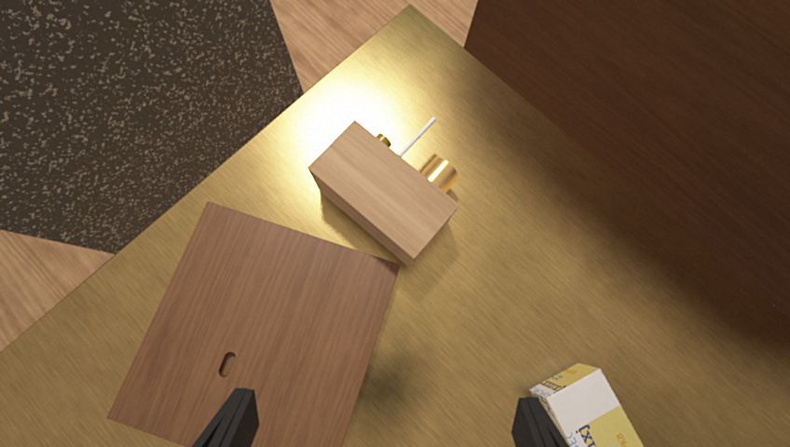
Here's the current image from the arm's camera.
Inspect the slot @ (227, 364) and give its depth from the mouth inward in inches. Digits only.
0.3
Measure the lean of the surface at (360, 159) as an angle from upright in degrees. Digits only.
90
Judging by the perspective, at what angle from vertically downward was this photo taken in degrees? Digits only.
13
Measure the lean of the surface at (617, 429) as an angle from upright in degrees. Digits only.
90
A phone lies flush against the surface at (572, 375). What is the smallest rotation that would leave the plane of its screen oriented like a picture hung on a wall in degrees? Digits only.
0
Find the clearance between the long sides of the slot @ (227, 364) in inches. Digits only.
0.4
